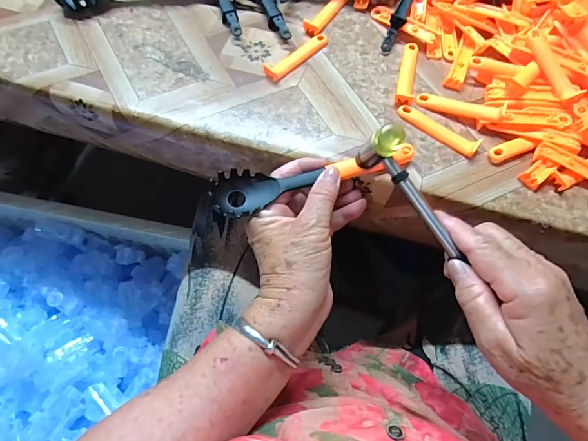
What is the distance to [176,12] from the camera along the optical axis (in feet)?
1.31

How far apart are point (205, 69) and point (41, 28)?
0.557ft

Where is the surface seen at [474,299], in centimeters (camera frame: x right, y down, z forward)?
(11.8, 5.2, 25.6)

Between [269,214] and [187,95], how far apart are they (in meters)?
0.14

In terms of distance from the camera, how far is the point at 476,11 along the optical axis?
1.290 ft

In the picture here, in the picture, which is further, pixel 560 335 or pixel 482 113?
pixel 482 113

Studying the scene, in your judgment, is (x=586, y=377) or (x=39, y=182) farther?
(x=39, y=182)

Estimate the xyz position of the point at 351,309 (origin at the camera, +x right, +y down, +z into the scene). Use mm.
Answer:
(126, 194, 859)

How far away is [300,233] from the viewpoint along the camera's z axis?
286mm

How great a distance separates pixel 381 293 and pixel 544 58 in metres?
0.65

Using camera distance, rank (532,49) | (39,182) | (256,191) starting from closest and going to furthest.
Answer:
(256,191) < (532,49) < (39,182)

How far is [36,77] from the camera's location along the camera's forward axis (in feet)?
1.18

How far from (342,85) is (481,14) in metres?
0.16

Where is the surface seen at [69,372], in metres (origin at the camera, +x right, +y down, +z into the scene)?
(-0.299, 0.203, 0.524)

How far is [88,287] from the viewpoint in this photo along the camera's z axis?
592mm

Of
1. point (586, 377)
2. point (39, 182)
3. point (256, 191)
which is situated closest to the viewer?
point (586, 377)

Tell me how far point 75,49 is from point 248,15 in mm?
171

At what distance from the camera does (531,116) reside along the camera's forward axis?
0.34 meters

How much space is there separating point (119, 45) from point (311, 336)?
32.4 cm

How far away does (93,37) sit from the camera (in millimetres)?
382

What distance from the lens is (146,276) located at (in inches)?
26.22

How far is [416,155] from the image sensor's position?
0.34m

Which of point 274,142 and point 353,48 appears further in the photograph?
point 353,48
